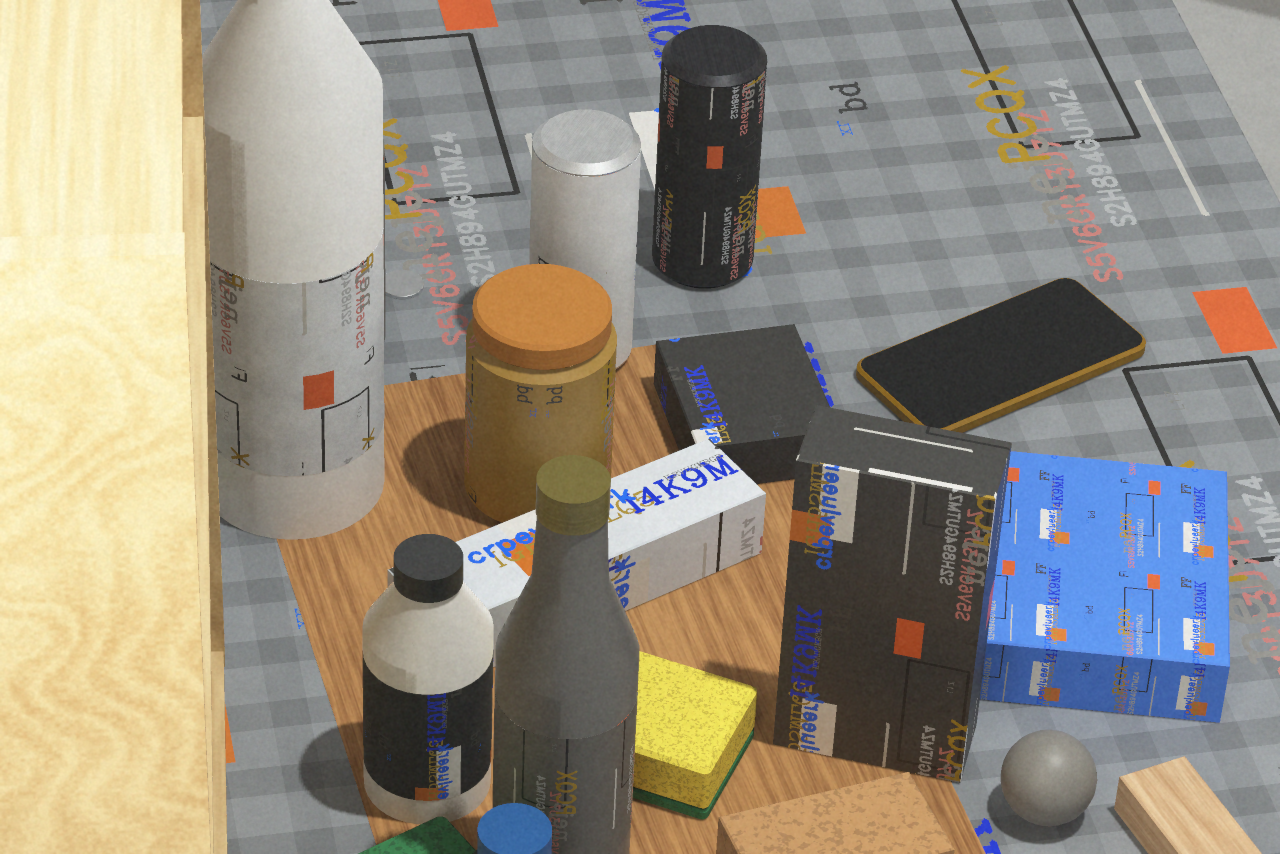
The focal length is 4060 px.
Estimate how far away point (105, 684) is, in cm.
121.0
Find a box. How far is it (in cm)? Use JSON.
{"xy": [741, 396], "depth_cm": 199.3}
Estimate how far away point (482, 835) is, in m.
1.628
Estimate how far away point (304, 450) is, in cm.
190.9
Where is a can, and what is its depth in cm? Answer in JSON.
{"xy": [589, 205], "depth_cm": 197.0}
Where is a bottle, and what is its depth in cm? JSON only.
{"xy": [569, 673], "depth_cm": 166.3}
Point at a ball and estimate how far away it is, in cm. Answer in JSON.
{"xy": [1048, 777], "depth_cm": 178.7}
